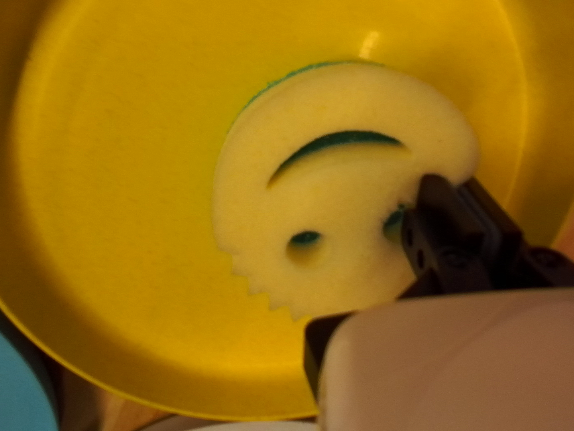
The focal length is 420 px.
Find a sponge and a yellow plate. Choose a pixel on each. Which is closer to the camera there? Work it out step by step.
Sponge: at (351, 180), depth ≈ 14.7 cm
Yellow plate: at (135, 160), depth ≈ 17.5 cm
Comparison: 14.7 < 17.5
Answer: sponge
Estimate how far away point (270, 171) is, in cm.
14.4
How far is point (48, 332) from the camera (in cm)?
18.6
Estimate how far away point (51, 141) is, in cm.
16.8
